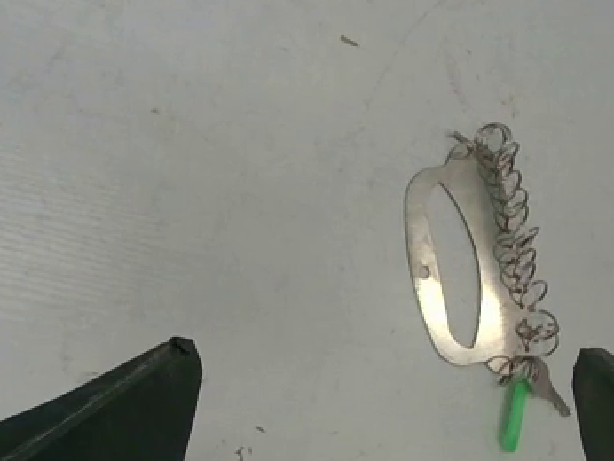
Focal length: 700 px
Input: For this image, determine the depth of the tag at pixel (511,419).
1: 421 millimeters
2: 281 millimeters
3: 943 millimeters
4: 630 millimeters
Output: 1
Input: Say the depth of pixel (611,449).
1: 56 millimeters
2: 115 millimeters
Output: 2
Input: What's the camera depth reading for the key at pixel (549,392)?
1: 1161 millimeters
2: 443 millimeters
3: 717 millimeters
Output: 2
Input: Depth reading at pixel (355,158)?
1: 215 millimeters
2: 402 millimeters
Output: 2
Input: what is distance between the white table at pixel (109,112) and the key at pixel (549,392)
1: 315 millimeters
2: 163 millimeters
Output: 1
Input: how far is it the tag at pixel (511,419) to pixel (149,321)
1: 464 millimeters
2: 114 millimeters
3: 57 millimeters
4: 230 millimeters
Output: 4
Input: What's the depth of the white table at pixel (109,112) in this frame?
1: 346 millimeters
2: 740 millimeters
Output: 1
